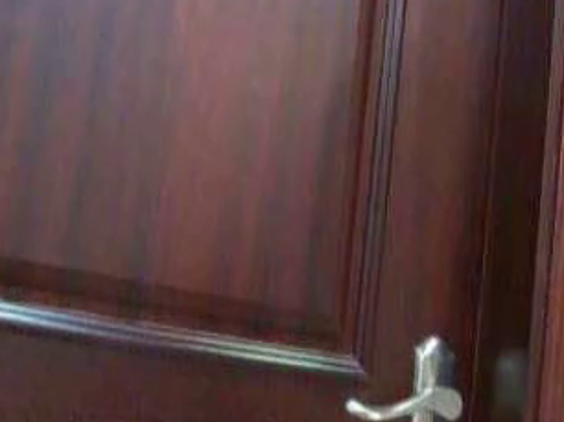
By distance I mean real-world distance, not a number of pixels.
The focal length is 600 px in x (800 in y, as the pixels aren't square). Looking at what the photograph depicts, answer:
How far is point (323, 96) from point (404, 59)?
91 mm

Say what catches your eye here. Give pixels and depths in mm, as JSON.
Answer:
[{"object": "door", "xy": [177, 118], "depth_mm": 569}]

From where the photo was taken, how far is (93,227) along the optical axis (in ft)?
1.786

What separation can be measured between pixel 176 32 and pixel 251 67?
2.88 inches

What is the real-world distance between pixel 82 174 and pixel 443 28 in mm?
371

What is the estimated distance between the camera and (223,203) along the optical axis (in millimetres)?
568

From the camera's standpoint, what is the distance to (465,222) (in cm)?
60.6

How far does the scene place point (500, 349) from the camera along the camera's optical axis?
0.551 meters

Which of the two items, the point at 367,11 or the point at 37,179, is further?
the point at 367,11

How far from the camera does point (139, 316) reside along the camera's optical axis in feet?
1.779

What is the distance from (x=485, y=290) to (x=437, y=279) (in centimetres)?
4.8

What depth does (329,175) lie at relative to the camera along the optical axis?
58.9cm

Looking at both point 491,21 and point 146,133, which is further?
point 491,21

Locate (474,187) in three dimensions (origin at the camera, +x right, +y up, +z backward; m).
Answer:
(0.200, 0.018, -0.612)

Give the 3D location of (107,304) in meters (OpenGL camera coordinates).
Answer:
(-0.153, -0.063, -0.539)

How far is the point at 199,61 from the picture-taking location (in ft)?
1.898

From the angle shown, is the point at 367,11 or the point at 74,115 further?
the point at 367,11

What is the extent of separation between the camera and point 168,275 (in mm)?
551
